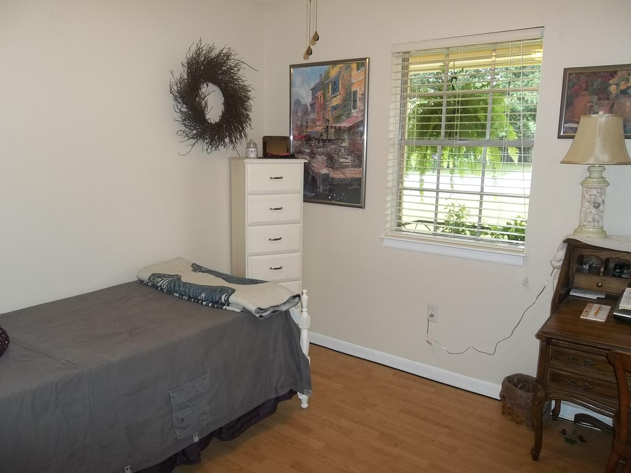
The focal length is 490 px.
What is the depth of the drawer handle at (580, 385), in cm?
215.6
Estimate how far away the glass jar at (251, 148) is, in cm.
310.5
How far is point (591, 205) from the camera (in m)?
2.169
